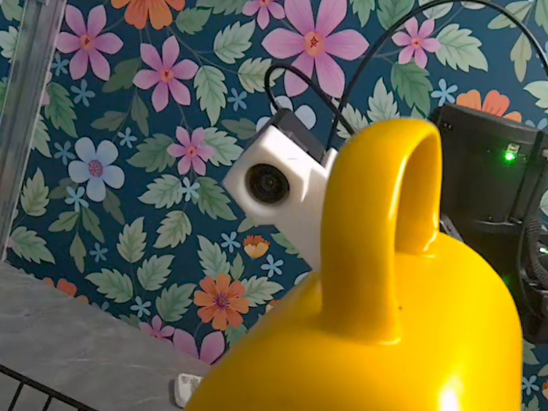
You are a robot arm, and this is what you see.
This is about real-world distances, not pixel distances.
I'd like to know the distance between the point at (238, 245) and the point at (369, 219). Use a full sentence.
The distance of the point at (238, 245) from the point at (369, 219) is about 28.5 inches.
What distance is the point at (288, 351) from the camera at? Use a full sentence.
The estimated depth of the point at (288, 351) from the camera is 4.2 inches.
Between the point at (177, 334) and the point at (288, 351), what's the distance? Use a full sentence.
The estimated distance from the point at (288, 351) to the point at (177, 334) is 31.1 inches.
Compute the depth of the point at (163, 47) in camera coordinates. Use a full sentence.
The camera is separated from the point at (163, 47) by 31.9 inches.
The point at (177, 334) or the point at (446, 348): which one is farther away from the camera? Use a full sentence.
Ranking the point at (177, 334) and the point at (446, 348) by depth, the farther comes out as the point at (177, 334).
